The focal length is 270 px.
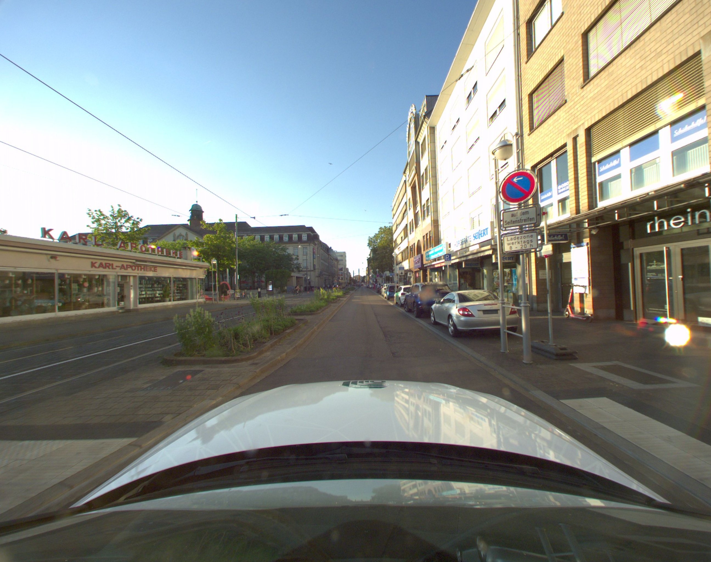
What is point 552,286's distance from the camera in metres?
11.5

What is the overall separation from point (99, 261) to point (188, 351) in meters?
16.1

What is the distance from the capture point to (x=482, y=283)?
1650 cm

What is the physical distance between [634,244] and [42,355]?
54.7ft

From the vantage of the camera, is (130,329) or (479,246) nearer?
(130,329)

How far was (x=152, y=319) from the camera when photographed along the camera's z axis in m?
14.8

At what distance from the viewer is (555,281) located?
11484mm

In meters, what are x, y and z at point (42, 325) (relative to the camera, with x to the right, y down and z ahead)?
(-15.15, 2.15, 12.68)

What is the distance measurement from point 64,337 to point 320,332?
29.0 feet

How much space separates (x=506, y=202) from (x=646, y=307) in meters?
7.90

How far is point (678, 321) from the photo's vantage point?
23.2 feet

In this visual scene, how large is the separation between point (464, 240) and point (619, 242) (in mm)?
7331

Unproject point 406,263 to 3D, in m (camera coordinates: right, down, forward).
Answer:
(7.12, -2.44, 41.34)

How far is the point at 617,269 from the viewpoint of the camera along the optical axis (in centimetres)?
865

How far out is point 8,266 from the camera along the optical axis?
11.8m

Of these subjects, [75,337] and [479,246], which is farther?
[479,246]

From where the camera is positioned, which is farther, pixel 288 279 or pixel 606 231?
pixel 288 279

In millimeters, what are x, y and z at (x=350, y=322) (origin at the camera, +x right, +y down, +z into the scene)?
(-413, 1814, 11495)

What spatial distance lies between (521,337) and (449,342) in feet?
6.17

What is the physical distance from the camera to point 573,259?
9363 millimetres

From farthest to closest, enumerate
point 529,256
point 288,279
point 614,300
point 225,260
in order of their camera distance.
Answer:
1. point 288,279
2. point 225,260
3. point 529,256
4. point 614,300

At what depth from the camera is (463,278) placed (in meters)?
20.7

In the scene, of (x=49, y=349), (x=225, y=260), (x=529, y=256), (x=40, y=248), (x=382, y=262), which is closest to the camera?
(x=49, y=349)
